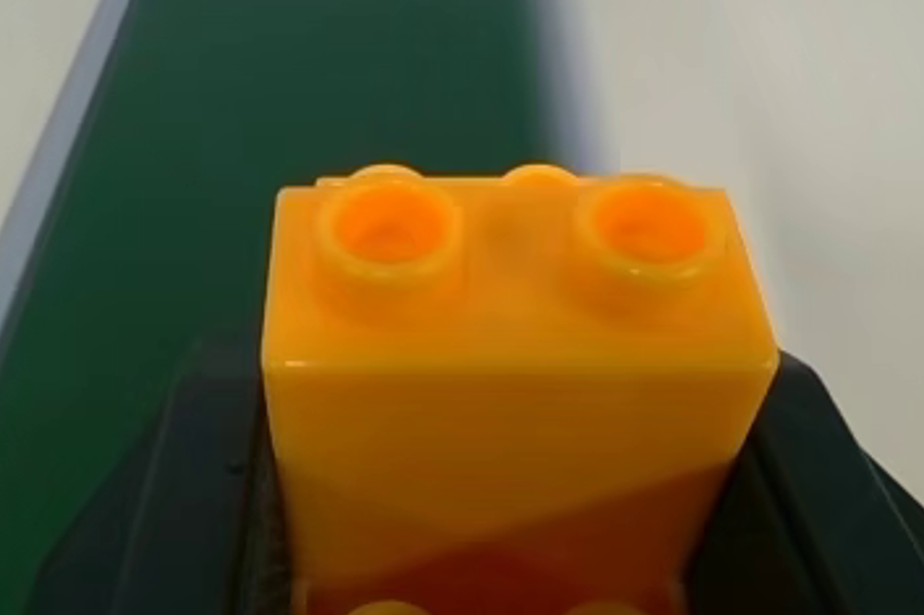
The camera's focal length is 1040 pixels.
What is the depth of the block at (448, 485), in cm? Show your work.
Actual size ~ 3.2 cm
Edge pixels: (281, 485), (721, 485)
Size in the image = 721 - 281 = 440 px
Depth = focal length * actual size / size in the image = 1040 * 3.2 / 440 = 7.6 cm
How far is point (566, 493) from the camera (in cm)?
7.5
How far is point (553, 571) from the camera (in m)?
0.080
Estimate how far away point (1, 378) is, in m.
0.125
